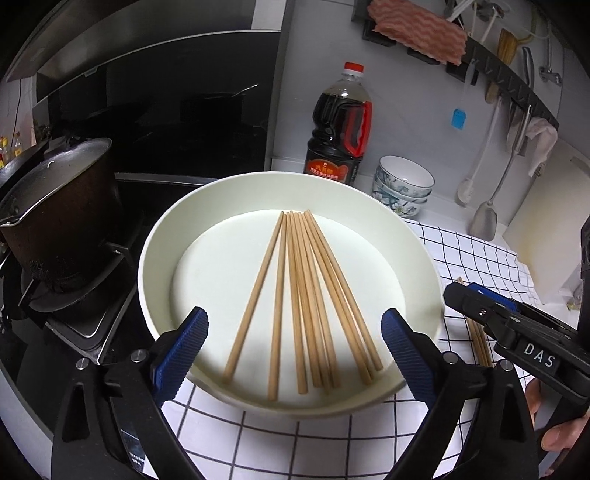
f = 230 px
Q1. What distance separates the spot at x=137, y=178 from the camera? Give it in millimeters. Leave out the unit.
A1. 406

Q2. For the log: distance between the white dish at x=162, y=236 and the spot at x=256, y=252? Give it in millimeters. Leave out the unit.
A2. 109

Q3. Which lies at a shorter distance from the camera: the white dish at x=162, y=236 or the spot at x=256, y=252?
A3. white dish at x=162, y=236

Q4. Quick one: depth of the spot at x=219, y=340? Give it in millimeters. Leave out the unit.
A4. 177

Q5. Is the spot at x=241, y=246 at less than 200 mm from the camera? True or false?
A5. false

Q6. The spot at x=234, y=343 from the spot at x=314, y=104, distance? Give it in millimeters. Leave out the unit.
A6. 423

